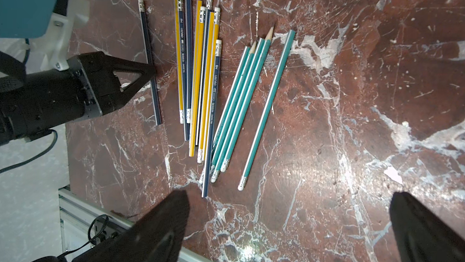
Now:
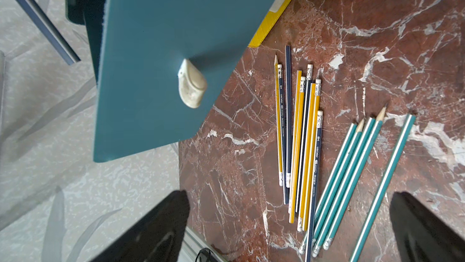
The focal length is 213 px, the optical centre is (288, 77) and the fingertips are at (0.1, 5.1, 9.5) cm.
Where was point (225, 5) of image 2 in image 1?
out of view
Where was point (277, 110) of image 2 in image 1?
[177, 46]
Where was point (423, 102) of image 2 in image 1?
[301, 19]
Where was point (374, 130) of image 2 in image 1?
[263, 50]
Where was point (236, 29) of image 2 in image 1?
out of view
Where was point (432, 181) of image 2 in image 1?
[305, 86]
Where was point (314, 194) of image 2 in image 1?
[212, 122]
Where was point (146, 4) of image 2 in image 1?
out of view
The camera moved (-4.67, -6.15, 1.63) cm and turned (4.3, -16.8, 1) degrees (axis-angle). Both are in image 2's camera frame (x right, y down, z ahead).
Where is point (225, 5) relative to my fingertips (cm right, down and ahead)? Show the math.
Match in image 1: out of view, so can't triangulate
Depth ≈ 10.1 cm
Right of the camera ≈ -3.0 cm
Down from the camera ≈ -3.2 cm
Offset = (right, down, depth) − fingertips = (-3.0, -3.2, 10.1) − (0.1, 5.1, 9.5) = (-3.1, -8.3, 0.6) cm
If I closed now, would that point be between the fingertips? no
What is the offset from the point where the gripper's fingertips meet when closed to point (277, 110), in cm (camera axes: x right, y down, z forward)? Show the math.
Match in image 1: (177, 46)
Lens distortion: small, but non-square pixels can throw off triangulation
Depth ≈ 32.2 cm
Right of the camera ≈ -1.7 cm
Down from the camera ≈ 4.6 cm
Offset = (right, down, depth) − fingertips = (-1.7, 4.6, 32.2) − (0.1, 5.1, 9.5) = (-1.8, -0.5, 22.7) cm
If I closed now, would that point be between the fingertips? no
